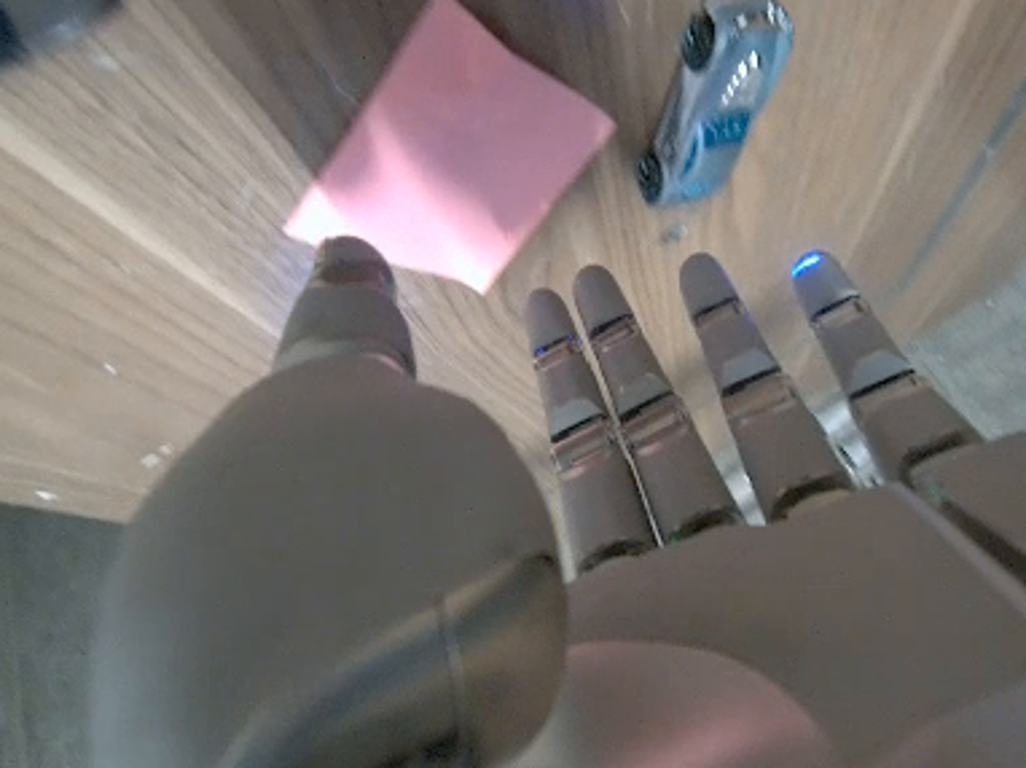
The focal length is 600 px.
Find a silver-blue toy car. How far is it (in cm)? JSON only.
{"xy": [707, 89], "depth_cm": 18.4}
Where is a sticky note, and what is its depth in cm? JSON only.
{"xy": [452, 151], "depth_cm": 17.5}
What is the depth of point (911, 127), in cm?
29.8
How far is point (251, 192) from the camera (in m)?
0.155
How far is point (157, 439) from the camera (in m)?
0.214
